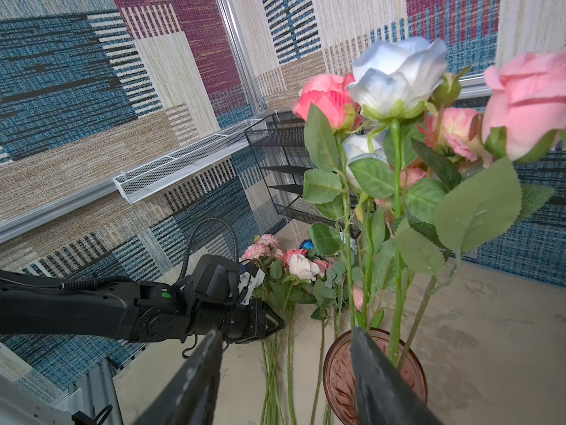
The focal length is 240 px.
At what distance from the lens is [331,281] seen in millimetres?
603

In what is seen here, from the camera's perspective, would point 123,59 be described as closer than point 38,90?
No

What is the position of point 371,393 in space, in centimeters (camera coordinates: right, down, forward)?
(2.8, 5.3, 7.5)

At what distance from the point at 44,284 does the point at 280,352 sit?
42.3 cm

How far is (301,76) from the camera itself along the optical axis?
2.178 feet

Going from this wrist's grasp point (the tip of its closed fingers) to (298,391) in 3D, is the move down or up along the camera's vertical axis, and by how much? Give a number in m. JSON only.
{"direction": "down", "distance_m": 0.266}

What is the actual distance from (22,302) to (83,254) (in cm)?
39.9

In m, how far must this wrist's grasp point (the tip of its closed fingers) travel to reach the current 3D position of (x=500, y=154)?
0.17

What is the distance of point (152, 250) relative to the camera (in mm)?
711

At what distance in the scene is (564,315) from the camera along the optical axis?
1.368ft

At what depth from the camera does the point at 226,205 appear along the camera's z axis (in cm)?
84.6

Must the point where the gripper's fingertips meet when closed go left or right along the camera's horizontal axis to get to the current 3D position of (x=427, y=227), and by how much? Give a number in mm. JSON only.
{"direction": "right", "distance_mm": 116}

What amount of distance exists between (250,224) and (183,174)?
34.3 centimetres

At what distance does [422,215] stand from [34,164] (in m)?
0.73

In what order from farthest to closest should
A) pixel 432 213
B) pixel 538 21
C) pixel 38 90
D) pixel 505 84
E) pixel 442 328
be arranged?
pixel 38 90 > pixel 442 328 > pixel 538 21 > pixel 432 213 > pixel 505 84

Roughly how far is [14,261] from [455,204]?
79.6 centimetres

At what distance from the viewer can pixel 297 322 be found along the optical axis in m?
0.58

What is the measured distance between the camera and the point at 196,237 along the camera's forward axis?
31.11 inches

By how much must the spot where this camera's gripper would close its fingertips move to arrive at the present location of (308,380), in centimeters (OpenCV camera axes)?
(4.7, 25.3, 36.8)

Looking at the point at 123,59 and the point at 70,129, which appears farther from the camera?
the point at 123,59

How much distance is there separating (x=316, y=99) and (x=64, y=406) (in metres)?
0.86

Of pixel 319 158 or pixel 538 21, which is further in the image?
pixel 538 21

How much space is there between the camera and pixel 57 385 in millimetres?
616

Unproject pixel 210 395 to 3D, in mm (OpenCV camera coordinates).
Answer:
(-25, 59, 83)

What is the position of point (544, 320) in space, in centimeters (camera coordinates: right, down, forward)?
(47.1, 18.0, 42.0)

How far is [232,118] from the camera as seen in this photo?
2.645 feet

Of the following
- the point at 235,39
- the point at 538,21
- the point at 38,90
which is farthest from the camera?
the point at 235,39
